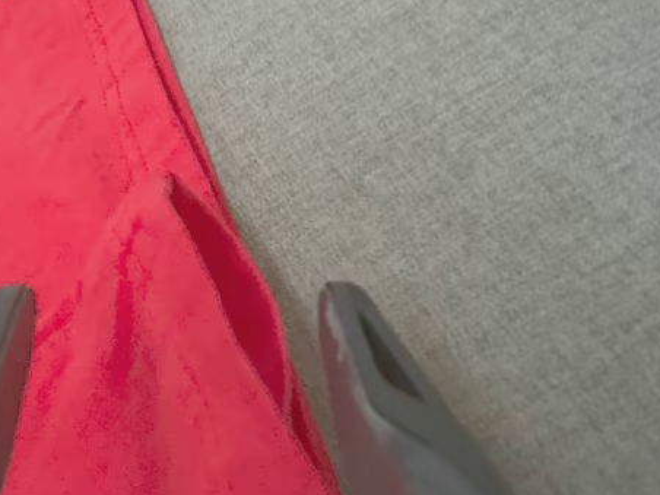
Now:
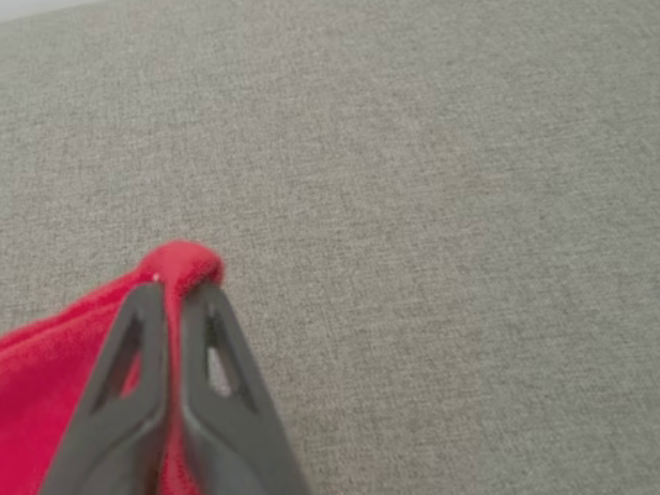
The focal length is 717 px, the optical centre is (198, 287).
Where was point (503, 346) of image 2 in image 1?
out of view
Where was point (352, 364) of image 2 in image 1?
out of view
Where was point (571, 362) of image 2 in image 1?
out of view
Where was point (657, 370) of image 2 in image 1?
out of view
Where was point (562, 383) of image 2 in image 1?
out of view
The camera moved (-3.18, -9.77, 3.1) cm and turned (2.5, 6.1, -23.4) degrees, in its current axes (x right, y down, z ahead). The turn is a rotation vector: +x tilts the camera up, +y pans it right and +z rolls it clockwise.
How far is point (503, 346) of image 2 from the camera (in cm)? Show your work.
Match in image 1: out of view, so can't triangulate
Depth ≈ 17.6 cm
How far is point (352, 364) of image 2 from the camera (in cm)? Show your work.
Match in image 1: out of view, so can't triangulate
Depth ≈ 17.8 cm
